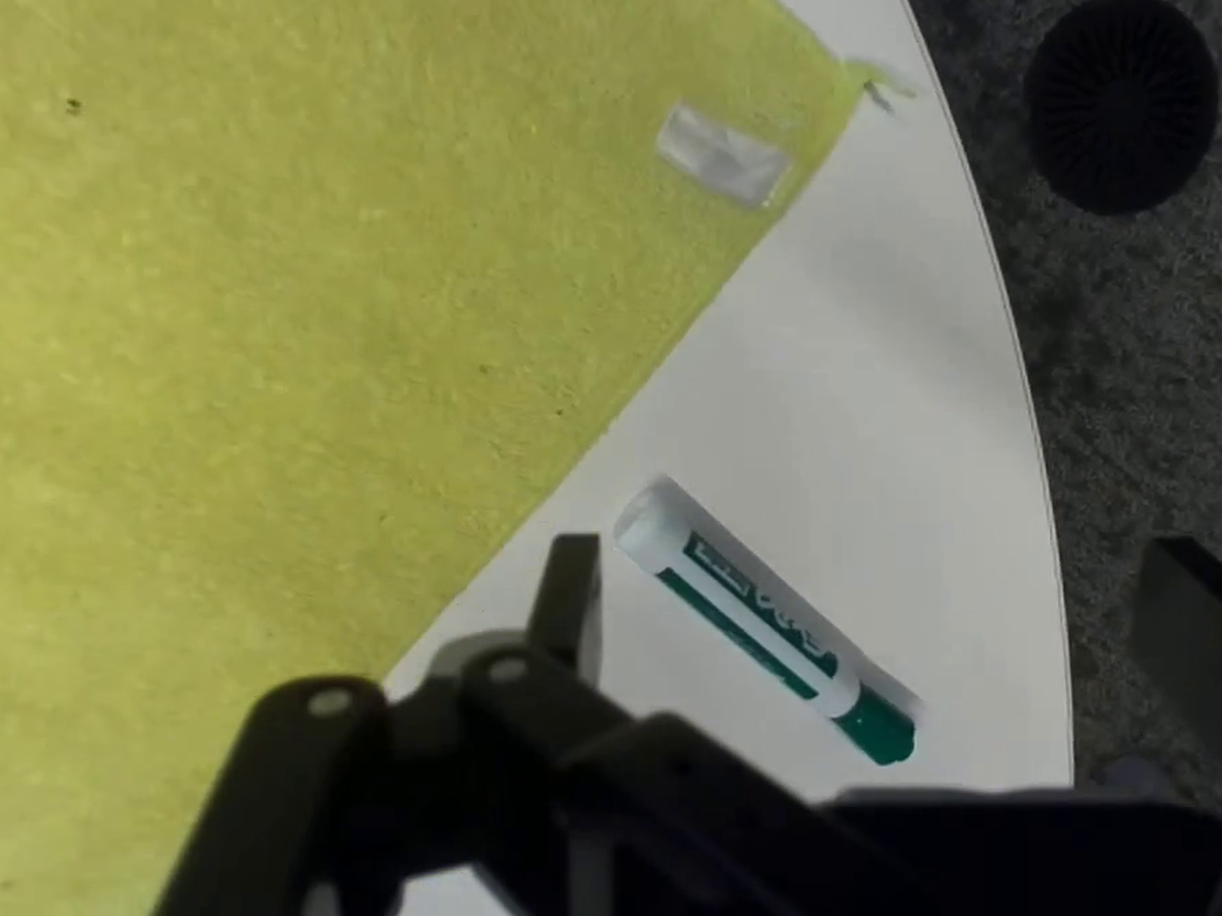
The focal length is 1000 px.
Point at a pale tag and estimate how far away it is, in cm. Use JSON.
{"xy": [721, 154], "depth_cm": 28.7}
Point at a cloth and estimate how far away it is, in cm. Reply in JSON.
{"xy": [215, 343], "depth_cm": 28.1}
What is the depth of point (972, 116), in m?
1.060
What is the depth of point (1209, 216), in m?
1.103
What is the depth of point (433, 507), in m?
0.299
